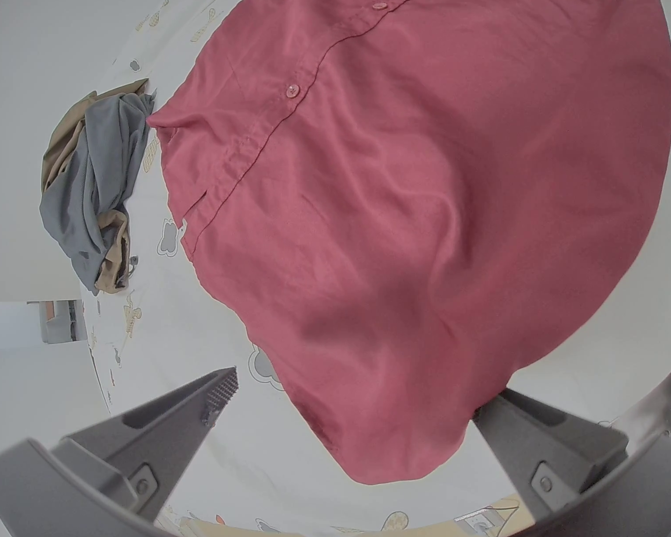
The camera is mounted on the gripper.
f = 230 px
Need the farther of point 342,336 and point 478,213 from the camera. point 342,336
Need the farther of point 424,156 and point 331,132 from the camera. point 331,132
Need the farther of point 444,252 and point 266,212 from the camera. point 266,212
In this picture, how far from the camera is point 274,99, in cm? 15.1
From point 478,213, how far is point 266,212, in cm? 12.5
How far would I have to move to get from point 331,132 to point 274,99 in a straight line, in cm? 7.2
